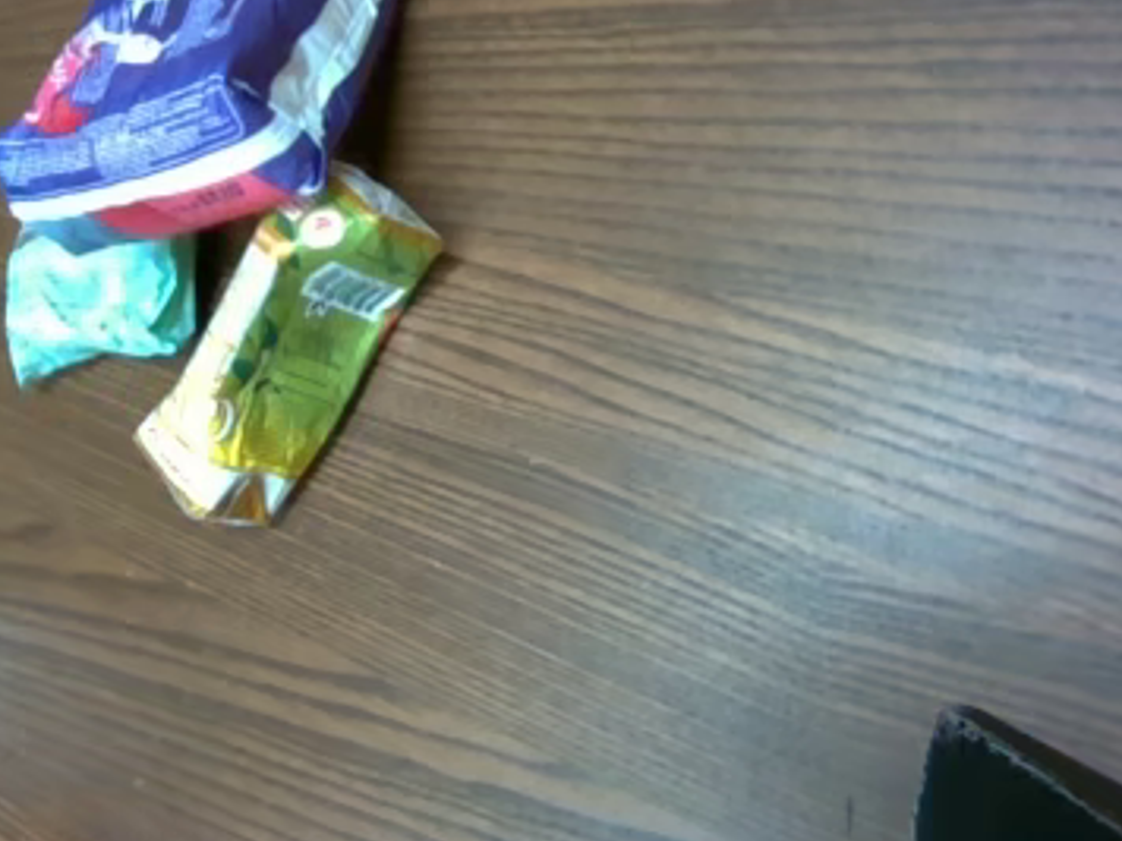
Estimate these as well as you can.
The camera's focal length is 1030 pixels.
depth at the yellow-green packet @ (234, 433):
361mm
